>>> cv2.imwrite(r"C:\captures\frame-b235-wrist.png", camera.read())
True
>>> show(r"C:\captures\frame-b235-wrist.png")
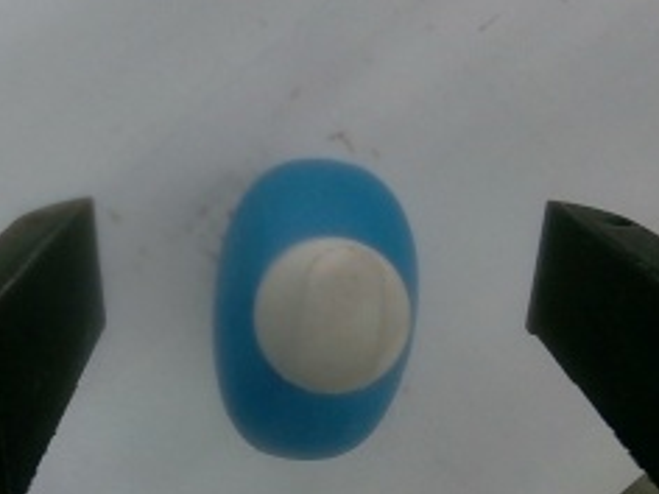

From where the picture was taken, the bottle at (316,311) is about 120 mm away.
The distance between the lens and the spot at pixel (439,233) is 323 mm.
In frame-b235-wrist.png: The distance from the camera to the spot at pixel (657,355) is 84 mm.
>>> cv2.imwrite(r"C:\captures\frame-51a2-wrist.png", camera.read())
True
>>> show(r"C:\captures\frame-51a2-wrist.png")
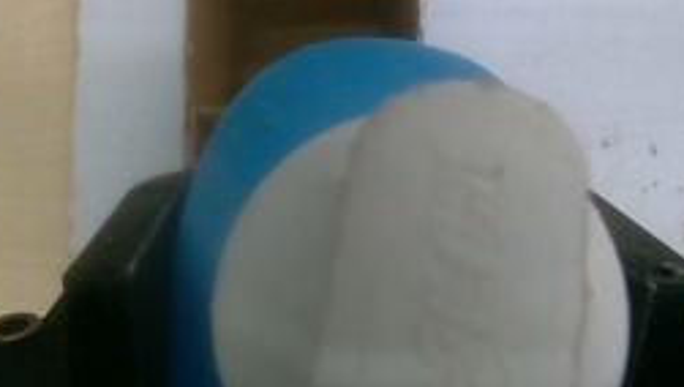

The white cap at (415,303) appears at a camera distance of 59 mm.
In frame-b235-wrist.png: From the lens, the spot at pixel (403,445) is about 329 mm away.
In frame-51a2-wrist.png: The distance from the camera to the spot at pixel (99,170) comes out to 414 mm.
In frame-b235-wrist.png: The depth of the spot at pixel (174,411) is 311 mm.
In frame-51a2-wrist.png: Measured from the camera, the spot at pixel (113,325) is 72 mm away.
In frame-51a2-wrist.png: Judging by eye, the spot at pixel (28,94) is 430 mm from the camera.
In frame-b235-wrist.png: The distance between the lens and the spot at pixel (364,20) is 310 mm.
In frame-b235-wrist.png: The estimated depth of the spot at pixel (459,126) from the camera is 320 mm.
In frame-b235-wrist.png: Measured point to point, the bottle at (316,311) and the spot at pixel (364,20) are 230 mm apart.
